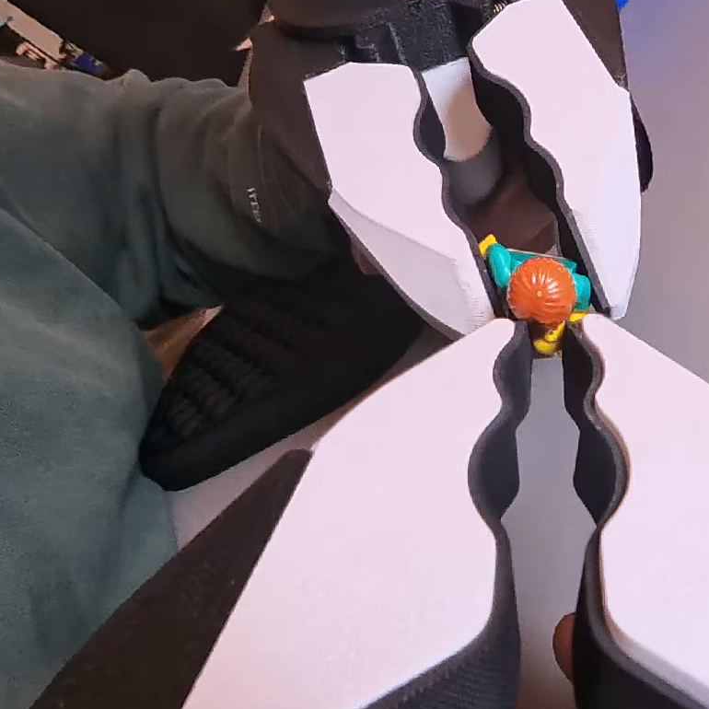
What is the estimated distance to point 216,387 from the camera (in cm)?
39.4

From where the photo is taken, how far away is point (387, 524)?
8.5 centimetres

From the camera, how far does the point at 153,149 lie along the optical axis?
1.425ft

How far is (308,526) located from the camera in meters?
0.087

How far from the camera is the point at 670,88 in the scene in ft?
1.023

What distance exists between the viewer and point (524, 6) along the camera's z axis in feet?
0.600
